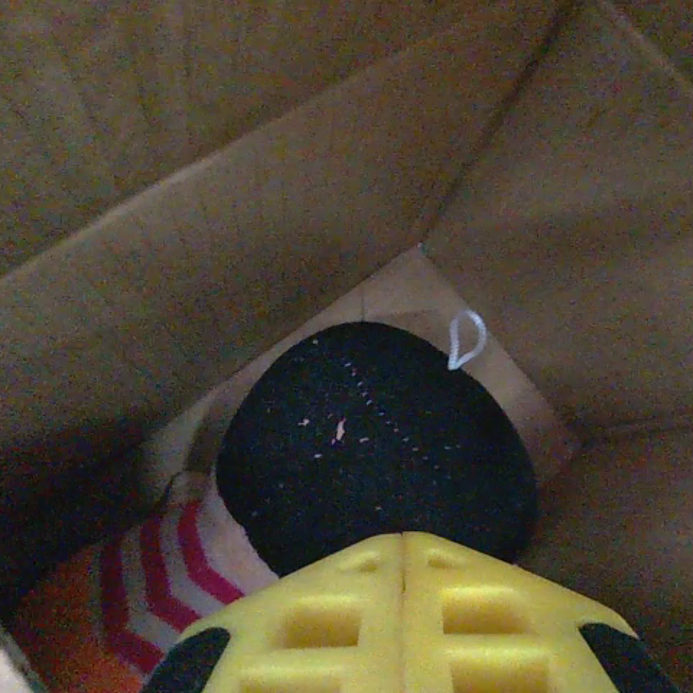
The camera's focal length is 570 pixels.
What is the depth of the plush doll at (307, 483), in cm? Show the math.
Physical size: about 14.8 cm
Endpoints: (57, 569), (505, 415)
Size in the image = sqrt((505 - 57)^2 + (569 - 415)^2) = 474 px
Depth = focal length * physical size / size in the image = 570 * 14.8 / 474 = 17.8 cm
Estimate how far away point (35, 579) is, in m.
0.213
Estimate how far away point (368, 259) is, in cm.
24.1
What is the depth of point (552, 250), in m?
0.202
